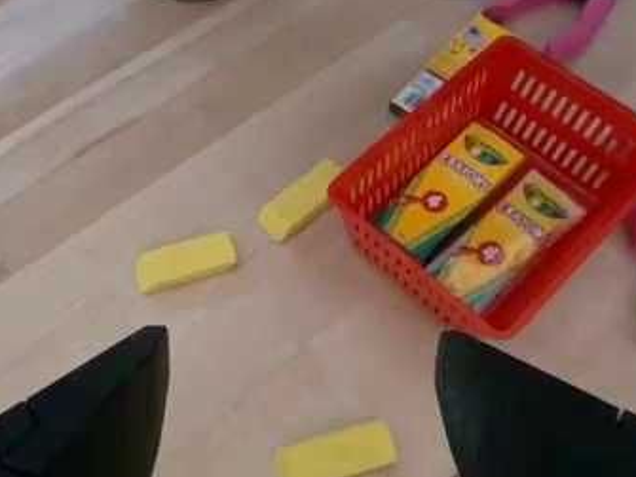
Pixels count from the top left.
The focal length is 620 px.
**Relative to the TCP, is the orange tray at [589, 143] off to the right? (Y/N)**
Y.

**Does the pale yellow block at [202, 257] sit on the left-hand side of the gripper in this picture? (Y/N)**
Y.

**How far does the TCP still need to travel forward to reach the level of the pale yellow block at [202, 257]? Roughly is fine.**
For the fingertips to be even with the pale yellow block at [202, 257], the arm must advance 24 centimetres.

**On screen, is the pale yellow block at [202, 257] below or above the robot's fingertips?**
In the photo, the pale yellow block at [202, 257] is above the robot's fingertips.

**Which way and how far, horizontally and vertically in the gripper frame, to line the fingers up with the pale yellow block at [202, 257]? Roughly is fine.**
The in-plane displacement from the gripper axis to the pale yellow block at [202, 257] amounts to 3 centimetres left and 7 centimetres down.

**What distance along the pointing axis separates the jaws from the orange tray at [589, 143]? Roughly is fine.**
The orange tray at [589, 143] lies ahead of the gripper tips, along the gripper axis, by 25 centimetres.

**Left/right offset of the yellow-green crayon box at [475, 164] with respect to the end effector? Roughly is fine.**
Taken left-right from the claw, the yellow-green crayon box at [475, 164] is located 13 centimetres right.

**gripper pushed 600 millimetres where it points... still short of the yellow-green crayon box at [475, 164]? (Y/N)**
N.

